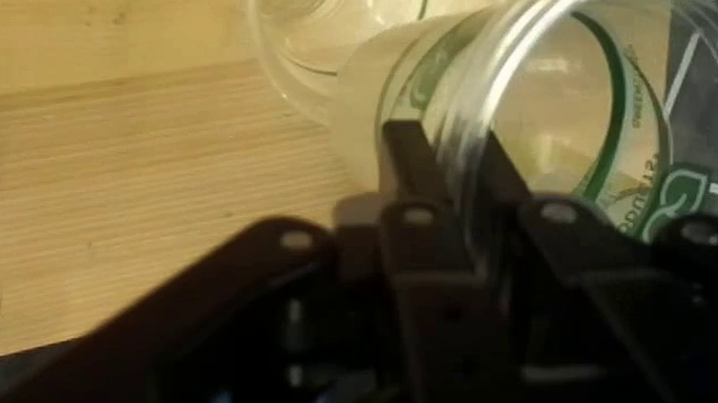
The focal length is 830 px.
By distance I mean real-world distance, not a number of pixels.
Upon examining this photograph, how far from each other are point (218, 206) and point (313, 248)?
0.29 metres

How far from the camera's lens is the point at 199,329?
99mm

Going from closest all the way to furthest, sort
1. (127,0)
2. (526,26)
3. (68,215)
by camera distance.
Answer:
(526,26)
(127,0)
(68,215)

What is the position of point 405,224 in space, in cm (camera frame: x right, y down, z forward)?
(0.7, 0.3, 12.0)

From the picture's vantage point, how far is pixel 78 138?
0.36 m

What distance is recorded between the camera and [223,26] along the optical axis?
14.40 inches

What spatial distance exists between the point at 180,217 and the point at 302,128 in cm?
7.3

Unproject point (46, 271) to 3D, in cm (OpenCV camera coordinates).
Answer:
(-14.4, 3.2, 37.7)

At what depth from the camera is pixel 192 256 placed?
0.40m

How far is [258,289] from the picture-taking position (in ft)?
0.35

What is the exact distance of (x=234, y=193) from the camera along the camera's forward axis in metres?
0.40

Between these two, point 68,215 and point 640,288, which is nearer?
point 640,288

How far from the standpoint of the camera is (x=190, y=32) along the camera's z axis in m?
0.36

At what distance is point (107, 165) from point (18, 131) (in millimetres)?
41

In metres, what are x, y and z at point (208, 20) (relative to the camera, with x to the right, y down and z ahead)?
(-0.067, -0.081, 0.362)

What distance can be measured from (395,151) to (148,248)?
0.878 feet

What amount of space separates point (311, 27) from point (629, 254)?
0.28m

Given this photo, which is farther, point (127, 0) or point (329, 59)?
point (329, 59)

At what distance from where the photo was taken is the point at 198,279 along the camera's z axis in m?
0.11

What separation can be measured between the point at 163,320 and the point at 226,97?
0.948 feet

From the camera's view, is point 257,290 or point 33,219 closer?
point 257,290

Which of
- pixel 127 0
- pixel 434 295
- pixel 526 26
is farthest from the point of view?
pixel 127 0

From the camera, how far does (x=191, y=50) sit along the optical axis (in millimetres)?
364
